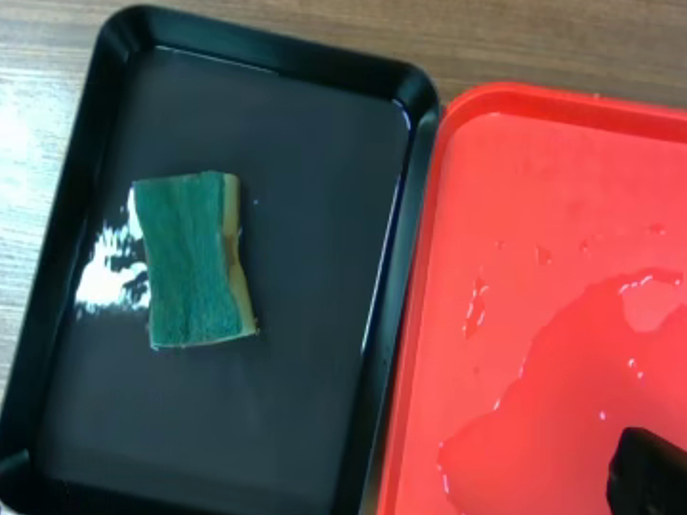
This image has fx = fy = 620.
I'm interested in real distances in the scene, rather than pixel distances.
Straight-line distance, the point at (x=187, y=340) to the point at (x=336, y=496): 12 cm.
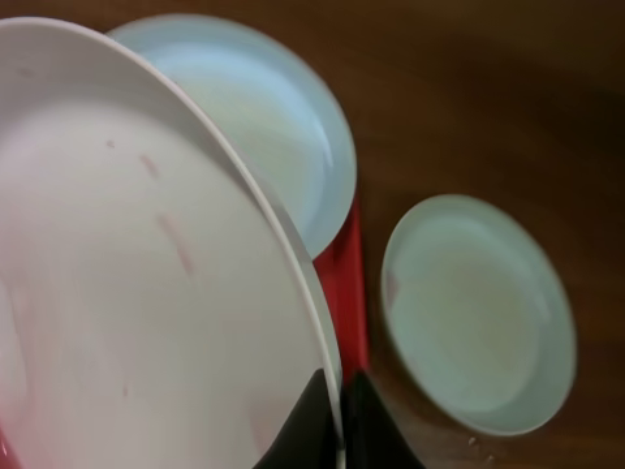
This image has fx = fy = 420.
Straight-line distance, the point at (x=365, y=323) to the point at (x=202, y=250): 18 cm.
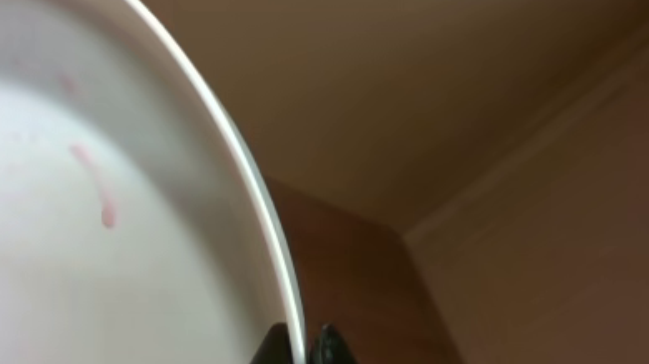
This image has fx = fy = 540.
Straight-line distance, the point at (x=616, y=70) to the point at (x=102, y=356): 86 cm.
